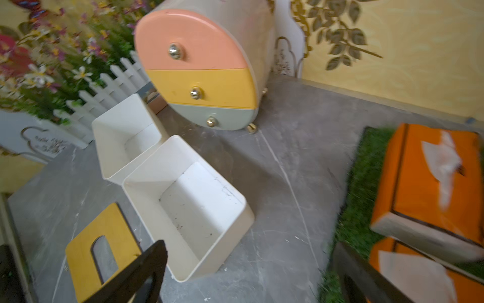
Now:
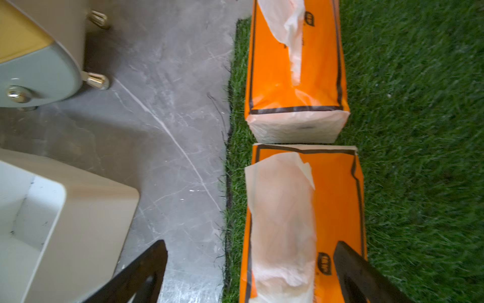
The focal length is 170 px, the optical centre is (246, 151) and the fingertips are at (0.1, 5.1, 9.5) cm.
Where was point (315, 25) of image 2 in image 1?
[464, 175]
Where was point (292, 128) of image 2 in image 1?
[421, 237]
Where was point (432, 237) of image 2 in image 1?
out of view
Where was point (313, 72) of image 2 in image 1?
[460, 209]
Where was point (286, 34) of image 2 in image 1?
[440, 174]
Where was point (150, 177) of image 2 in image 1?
[265, 210]
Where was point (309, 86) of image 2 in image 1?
[455, 218]
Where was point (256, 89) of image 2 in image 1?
[400, 197]
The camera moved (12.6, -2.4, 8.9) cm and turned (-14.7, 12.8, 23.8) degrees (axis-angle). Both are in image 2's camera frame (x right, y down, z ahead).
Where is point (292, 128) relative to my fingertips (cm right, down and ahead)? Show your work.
Match in image 1: (421, 237)
Lens distortion: small
Corrected for the turn = (421, 237) rotated by (14.7, -12.8, -23.8) degrees = (360, 126)
Parallax in x = 360 - 292 = 68 px
Pixels from centre = 360 - 246 = 114 px
Depth = (focal length · move right - pixels from centre · move ahead) / parallax = (170 · 12.6 - 114 · 8.9) / 68 = (2142 - 1014.6) / 68 = 1127.4 / 68 = 16.6 cm
Right of the camera = (x - centre x) · depth / focal length = (292 - 246) · 16.6 / 170 = 4.5 cm
Down from the camera = (y - centre y) · depth / focal length = (128 - 151) · 16.6 / 170 = -2.2 cm
Offset = (right, down, depth) - fingertips = (4.5, -2.2, 16.6) - (0.1, 5.1, 9.5) = (4.4, -7.3, 7.1) cm
Between the fingers? no
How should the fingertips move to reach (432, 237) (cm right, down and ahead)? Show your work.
Match in image 1: out of view, so can't triangulate
Depth ≈ 17.6 cm
Right of the camera ≈ 19.3 cm
Down from the camera ≈ 8.3 cm
Offset = (right, down, depth) - fingertips = (19.3, 8.3, 17.6) - (0.1, 5.1, 9.5) = (19.2, 3.2, 8.1) cm
Between the fingers? no
